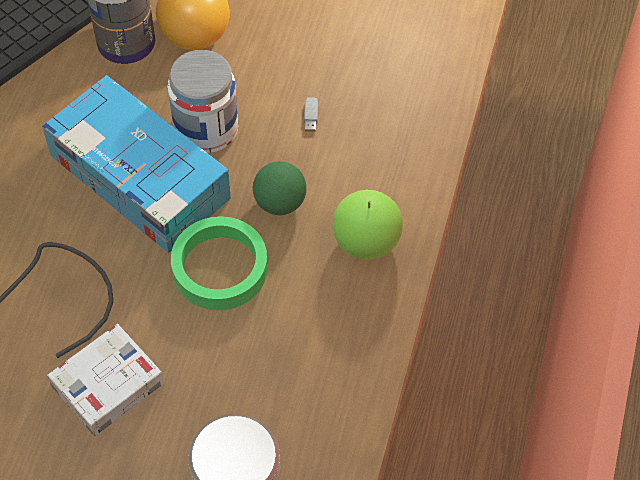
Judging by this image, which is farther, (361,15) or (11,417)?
(361,15)

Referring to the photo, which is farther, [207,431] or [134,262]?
[134,262]

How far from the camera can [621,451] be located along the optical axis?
193.2 cm

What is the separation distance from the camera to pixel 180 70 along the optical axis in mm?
1361

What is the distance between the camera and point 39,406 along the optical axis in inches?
49.98

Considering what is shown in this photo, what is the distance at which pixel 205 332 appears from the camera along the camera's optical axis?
4.309 ft

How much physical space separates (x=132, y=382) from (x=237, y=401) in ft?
0.340

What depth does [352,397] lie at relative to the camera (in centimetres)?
127.8

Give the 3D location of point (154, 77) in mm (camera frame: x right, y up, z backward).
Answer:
(-188, 184, -1482)

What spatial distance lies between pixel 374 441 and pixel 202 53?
0.444 metres

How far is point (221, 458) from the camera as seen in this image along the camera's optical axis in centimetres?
120.6

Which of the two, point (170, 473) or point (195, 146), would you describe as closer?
point (170, 473)

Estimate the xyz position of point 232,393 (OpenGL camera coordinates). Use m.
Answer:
(-0.086, -0.150, -1.279)

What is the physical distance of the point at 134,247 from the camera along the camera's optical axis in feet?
4.477

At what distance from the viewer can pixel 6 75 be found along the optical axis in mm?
1467

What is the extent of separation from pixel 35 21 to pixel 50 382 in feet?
1.504

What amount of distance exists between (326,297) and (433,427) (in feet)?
2.203
